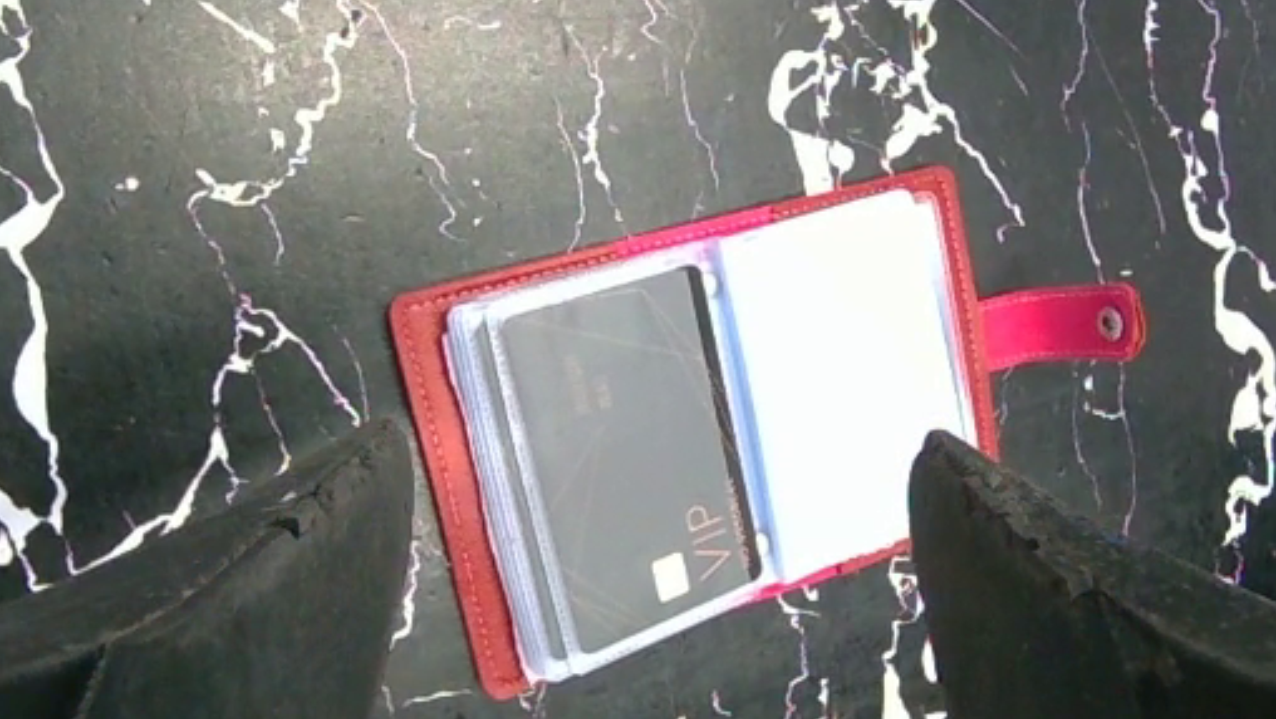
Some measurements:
From this photo, how wide is the black VIP card at (609,355)? Roughly is fine. Say it as you would aloud.
=> five centimetres
i need the depth for the card holder at (800,348)
Roughly is fine. Say it as you would aloud.
=> twenty-eight centimetres
What is the length of the black VIP card at (609,355) at its widest or tallest, whichever is longer? Roughly is fine. Say it as you would aloud.
=> eight centimetres
distance the black VIP card at (609,355) and the card holder at (800,348)
Roughly is fine. Say it as you would aloud.
=> five centimetres
